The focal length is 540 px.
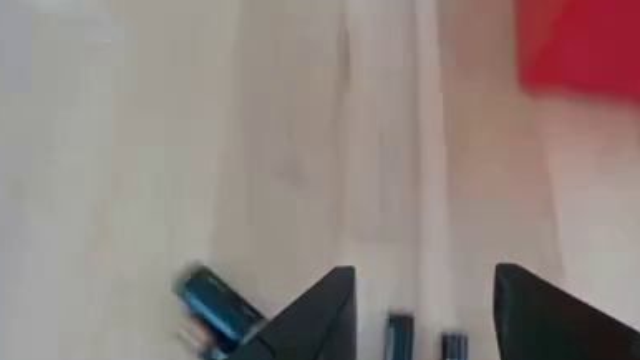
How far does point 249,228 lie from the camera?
0.22 m

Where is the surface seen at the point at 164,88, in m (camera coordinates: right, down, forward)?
(-0.066, -0.039, 0.240)

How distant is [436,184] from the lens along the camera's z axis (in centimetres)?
22.8

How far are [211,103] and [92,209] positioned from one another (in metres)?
0.07

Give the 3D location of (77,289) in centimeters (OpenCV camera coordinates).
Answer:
(-8.8, 4.0, 20.3)

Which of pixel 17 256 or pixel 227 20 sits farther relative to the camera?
pixel 227 20

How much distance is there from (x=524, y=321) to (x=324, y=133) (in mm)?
160

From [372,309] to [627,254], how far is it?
115 millimetres

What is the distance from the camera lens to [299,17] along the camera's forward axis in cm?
26.0

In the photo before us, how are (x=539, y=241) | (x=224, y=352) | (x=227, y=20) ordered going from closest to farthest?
1. (x=224, y=352)
2. (x=539, y=241)
3. (x=227, y=20)

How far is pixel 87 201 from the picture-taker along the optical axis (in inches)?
8.55

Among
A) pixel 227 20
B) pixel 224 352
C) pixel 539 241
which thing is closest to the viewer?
pixel 224 352

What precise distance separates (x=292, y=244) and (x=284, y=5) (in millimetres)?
119

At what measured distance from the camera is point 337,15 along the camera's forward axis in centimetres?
26.1

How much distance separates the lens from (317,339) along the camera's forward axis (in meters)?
0.07

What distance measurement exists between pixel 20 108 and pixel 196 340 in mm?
123

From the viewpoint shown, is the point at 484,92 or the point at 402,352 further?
the point at 484,92

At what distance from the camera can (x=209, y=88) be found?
0.24 meters

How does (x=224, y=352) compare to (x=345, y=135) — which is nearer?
(x=224, y=352)

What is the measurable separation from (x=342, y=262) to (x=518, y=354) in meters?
0.13

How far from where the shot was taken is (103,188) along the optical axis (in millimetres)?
220

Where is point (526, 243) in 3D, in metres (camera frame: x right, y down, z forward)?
(0.087, 0.027, 0.218)

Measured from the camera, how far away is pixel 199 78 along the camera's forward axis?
243 mm
